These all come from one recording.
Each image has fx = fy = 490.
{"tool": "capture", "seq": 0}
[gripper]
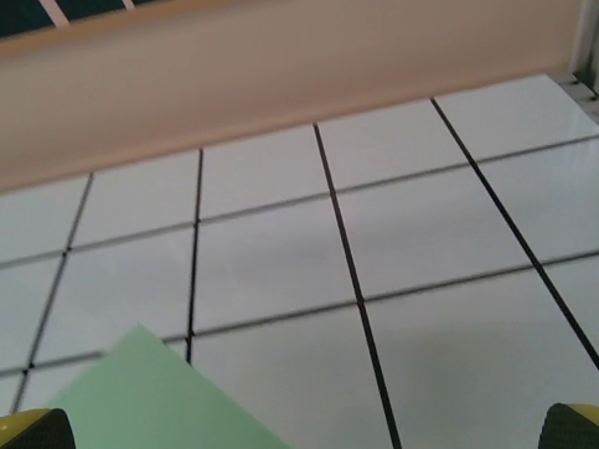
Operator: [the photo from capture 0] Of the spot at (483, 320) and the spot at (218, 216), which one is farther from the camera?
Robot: The spot at (218, 216).
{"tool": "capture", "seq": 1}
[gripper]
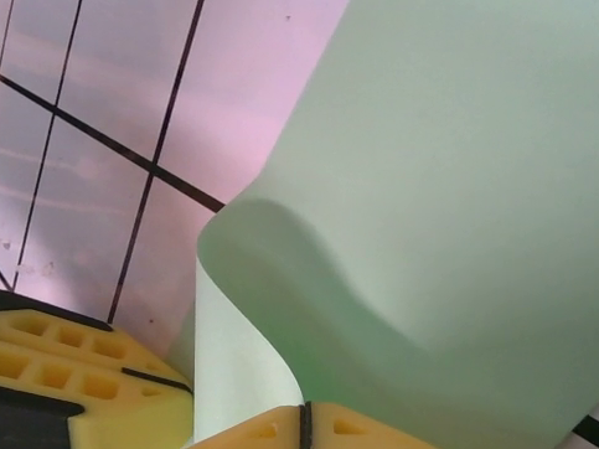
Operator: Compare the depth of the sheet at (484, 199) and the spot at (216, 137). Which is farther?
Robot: The spot at (216, 137).
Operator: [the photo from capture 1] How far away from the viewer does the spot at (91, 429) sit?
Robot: Roughly 11.3 cm.
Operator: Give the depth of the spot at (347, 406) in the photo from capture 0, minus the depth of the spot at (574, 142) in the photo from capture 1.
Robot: 14.6 cm.
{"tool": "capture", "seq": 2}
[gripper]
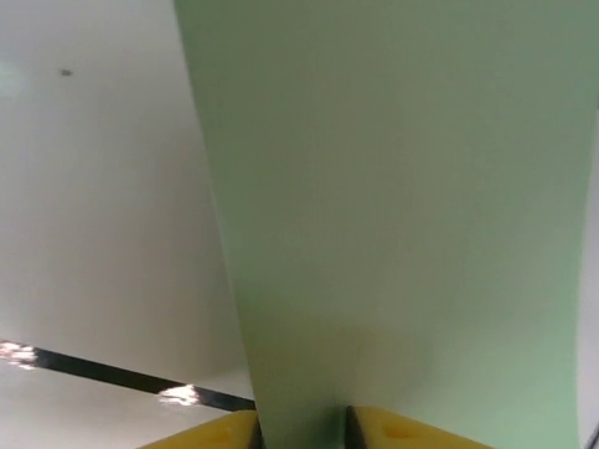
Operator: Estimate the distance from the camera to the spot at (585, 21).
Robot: Roughly 11.4 cm.
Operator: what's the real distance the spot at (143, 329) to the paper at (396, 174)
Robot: Roughly 6.2 cm.
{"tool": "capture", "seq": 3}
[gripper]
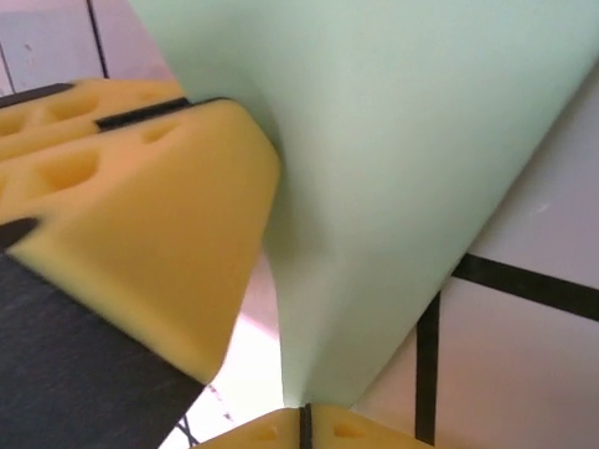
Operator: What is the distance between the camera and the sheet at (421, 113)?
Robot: Roughly 6.2 cm.
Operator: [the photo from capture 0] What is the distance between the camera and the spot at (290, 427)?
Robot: Roughly 23.0 cm.
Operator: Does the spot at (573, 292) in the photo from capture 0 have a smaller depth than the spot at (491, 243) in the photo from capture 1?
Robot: No.
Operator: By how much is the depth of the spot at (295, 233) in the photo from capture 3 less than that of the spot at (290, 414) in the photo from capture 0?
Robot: 14.7 cm.
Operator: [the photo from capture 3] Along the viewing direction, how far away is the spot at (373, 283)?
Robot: Roughly 7.7 cm.
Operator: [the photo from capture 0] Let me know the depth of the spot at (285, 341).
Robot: Roughly 26.7 cm.
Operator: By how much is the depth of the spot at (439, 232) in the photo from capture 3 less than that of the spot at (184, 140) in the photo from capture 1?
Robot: 10.1 cm.
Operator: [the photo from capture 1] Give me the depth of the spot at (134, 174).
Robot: Roughly 18.5 cm.
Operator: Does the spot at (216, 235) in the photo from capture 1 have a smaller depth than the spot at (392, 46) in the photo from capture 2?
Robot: No.
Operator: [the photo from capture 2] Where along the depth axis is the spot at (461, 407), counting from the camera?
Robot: Roughly 12.5 cm.
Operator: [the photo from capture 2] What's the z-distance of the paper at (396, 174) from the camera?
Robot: Roughly 10.5 cm.
